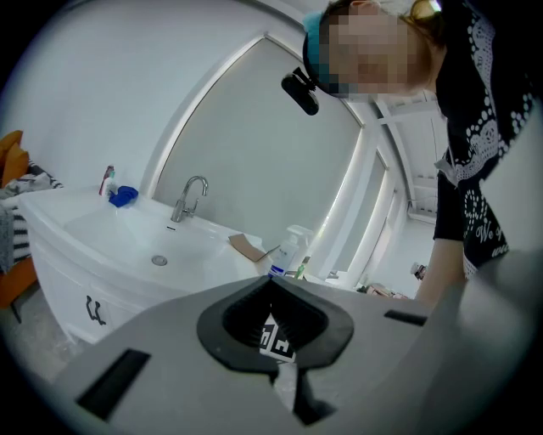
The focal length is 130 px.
[request] how far away is the chrome tap at (178, 210) from the spot at pixel (326, 179)
In cm, please. Tell me briefly.
[reply] Approximately 126.5 centimeters.
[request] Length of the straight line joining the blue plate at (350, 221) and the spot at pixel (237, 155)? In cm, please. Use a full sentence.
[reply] I'd need a view that shows the blue plate, and this one doesn't.
[request] Find a white spray bottle. Give the pixel, then the depth in cm.
[reply] (290, 251), 41.7 centimeters
